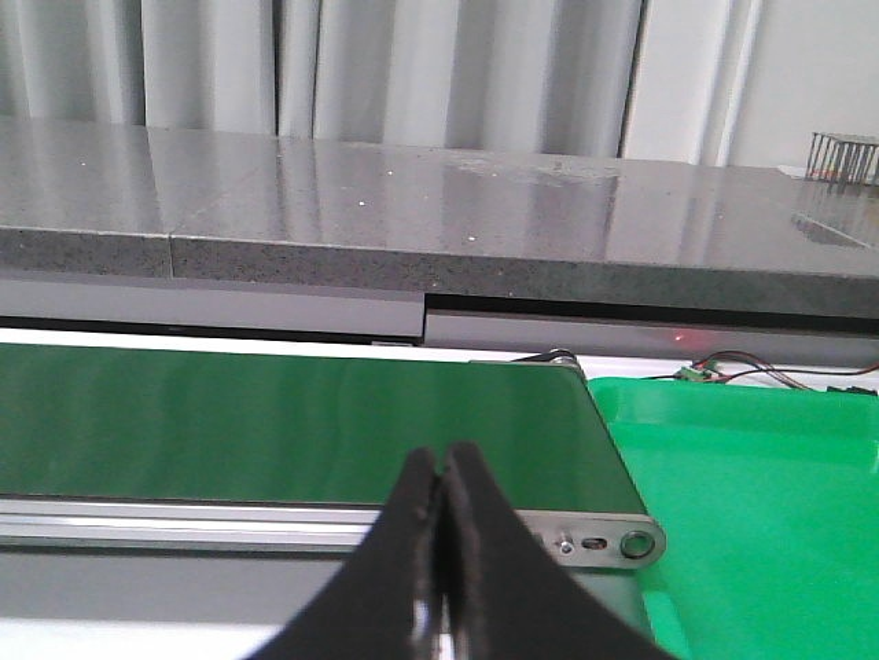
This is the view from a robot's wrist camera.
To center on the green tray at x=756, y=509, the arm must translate right.
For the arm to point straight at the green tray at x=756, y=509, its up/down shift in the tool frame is 20.0 centimeters down.
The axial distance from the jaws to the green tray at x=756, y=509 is 26.9 centimeters.
